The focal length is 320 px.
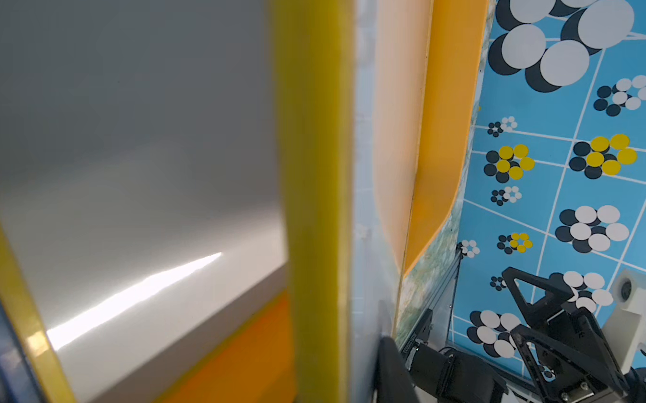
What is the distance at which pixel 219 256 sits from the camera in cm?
16.5

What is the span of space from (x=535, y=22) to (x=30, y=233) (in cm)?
74.6

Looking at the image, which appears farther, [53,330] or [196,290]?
[196,290]

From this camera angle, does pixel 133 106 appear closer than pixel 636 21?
Yes

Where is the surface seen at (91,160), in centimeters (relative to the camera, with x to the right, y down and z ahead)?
(-7.5, -1.3, 11.1)

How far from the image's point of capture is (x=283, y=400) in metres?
0.155

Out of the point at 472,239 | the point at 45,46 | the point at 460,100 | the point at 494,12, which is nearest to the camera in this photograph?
the point at 45,46

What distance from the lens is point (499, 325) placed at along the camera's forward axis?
0.810 m

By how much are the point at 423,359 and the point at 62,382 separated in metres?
0.537

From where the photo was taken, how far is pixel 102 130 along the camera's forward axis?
0.110m

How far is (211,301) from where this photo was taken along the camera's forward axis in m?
0.167

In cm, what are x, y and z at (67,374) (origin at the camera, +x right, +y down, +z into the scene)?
(-8.7, 5.5, 12.3)

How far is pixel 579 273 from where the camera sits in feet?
2.157

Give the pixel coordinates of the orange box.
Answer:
(445,102)

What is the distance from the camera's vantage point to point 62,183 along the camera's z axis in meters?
0.107

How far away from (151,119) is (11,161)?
3.9cm

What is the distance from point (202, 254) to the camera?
0.512ft
